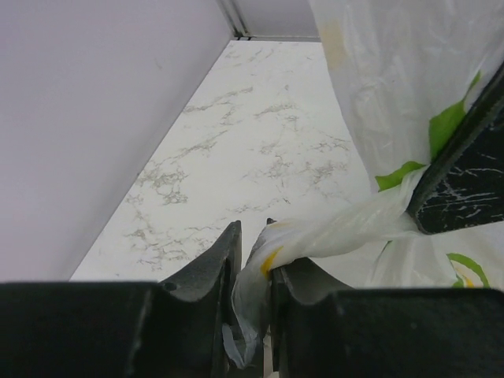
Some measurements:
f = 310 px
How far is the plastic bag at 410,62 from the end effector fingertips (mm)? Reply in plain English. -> Distance from the fingertips to the plastic bag at 410,62: 100 millimeters.
